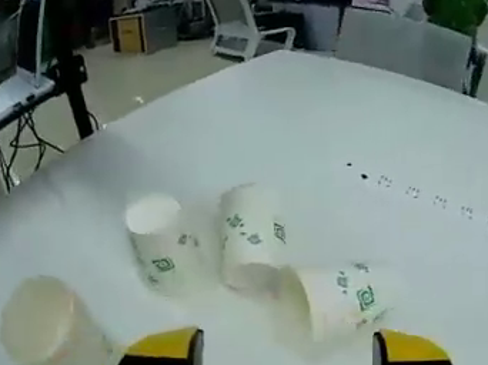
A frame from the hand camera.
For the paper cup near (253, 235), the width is 57 millimetres.
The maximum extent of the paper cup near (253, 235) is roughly 102 millimetres.
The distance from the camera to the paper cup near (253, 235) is 254 millimetres.
